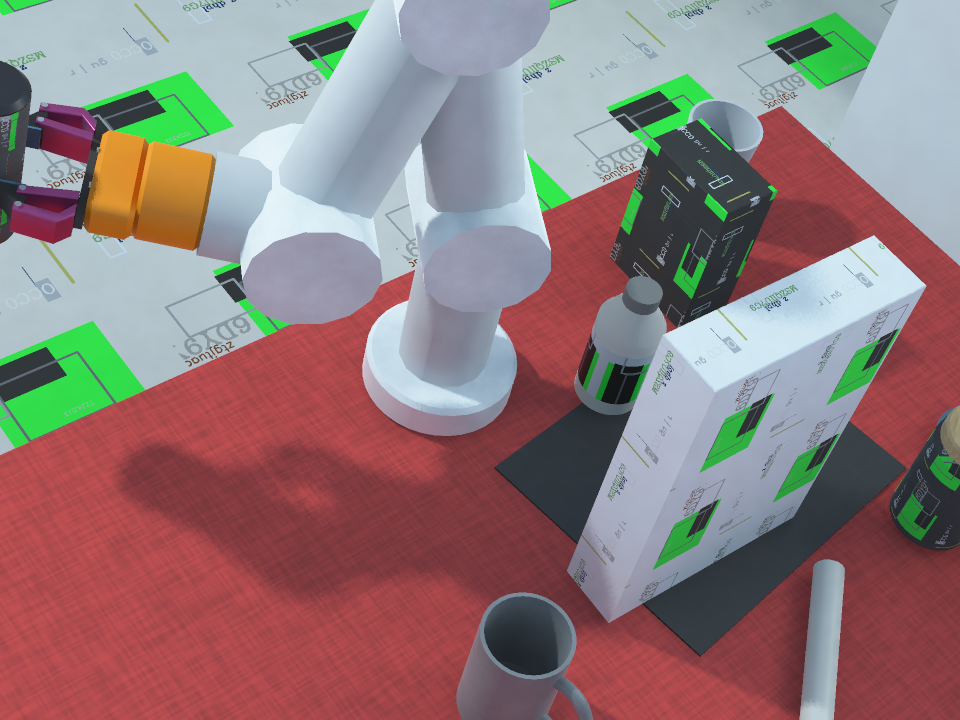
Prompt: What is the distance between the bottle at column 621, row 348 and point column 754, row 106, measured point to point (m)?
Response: ~1.59 m

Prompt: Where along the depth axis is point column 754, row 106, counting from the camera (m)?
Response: ~2.82 m

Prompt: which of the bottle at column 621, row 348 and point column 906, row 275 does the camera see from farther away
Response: The bottle at column 621, row 348

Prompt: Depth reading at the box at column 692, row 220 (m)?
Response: ~1.39 m

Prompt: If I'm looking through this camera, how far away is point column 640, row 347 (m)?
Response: ~1.32 m

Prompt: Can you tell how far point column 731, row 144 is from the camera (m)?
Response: ~1.54 m

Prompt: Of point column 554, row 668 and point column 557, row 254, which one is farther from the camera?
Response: Point column 557, row 254

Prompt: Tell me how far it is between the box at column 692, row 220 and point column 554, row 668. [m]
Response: ~0.42 m

